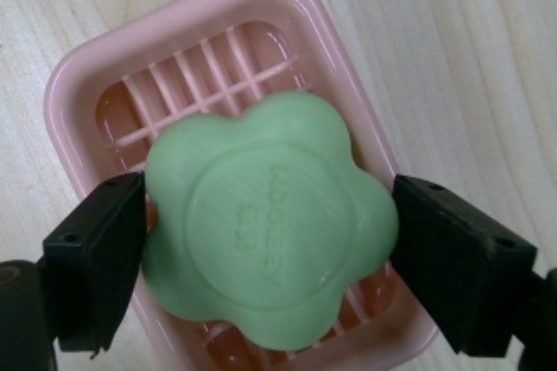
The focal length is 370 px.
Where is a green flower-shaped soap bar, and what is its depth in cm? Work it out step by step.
Position in the image: (274, 231)
Edge pixels: (270, 96), (270, 346)
Apparent size = 346 - 96 = 250 px
Real size ≈ 5.1 cm
Distance = focal length × real size / apparent size = 370 × 5.1 / 250 = 7.5 cm
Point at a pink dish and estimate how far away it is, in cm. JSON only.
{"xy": [240, 44], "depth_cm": 11.3}
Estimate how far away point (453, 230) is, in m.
0.071
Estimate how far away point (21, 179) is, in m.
0.134
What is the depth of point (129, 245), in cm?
7.8
